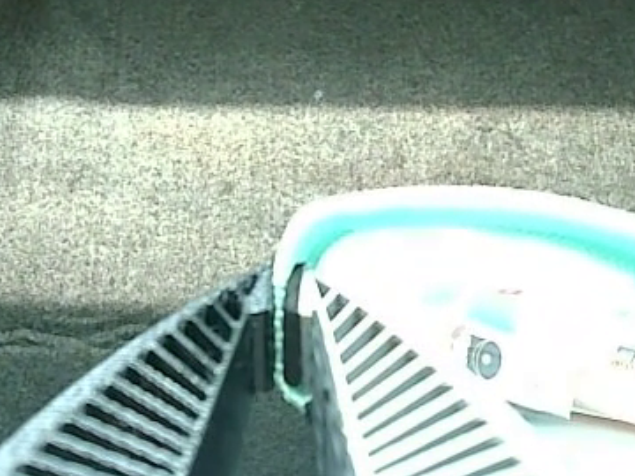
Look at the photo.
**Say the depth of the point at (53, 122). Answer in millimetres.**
Estimated at 331 mm.

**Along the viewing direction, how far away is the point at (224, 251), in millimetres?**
315 mm.

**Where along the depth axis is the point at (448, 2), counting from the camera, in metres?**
It's 0.331 m away.

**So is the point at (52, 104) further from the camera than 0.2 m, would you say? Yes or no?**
Yes

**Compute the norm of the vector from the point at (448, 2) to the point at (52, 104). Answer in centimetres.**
About 17.1 cm, straight-line.

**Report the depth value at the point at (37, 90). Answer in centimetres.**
The point at (37, 90) sits about 33.5 cm away.

